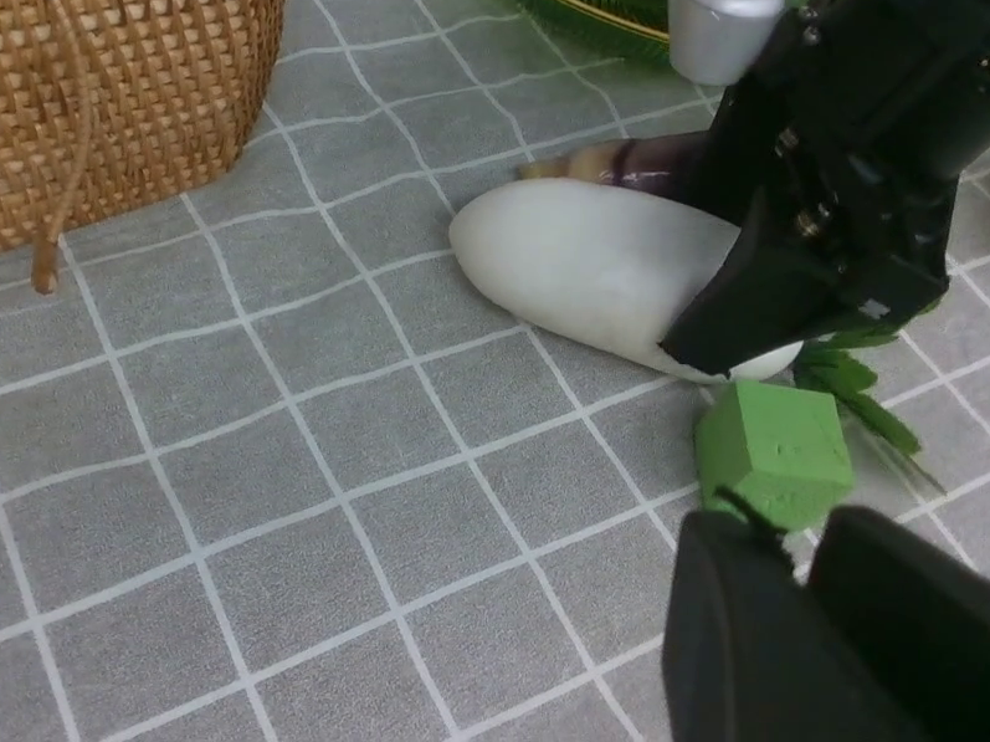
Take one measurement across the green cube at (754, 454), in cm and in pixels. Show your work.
Real span ≈ 5.3 cm
Endpoints: (694, 446), (853, 469)
Span in pixels = sqrt((853 - 694)^2 + (469 - 446)^2) = 161 px
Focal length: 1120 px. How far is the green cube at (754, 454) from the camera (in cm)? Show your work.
Depth = focal length * real span / span in pixels = 1120 * 5.3 / 161 = 36.9 cm
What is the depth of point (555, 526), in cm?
37.1
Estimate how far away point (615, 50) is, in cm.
51.2
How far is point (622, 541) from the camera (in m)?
0.372
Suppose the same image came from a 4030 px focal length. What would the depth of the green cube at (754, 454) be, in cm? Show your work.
Depth = focal length * real span / span in pixels = 4030 * 5.3 / 161 = 132.7 cm
